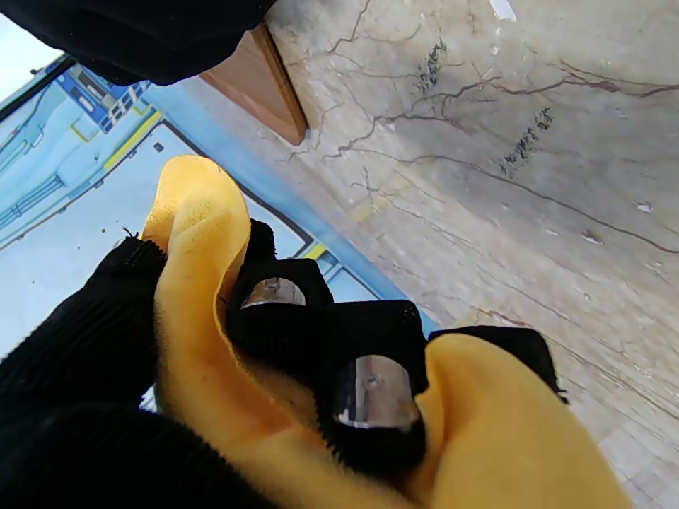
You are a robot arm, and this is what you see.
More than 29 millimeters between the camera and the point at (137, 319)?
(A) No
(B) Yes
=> B
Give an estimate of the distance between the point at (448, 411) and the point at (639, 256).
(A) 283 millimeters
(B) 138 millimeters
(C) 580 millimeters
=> B
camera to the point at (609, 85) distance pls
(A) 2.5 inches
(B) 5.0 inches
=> B
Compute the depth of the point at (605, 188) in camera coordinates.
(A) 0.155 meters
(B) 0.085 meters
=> A
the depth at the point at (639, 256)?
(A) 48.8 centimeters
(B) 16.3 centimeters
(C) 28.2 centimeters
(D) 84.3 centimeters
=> B
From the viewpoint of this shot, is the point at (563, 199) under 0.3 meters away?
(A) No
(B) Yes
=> B
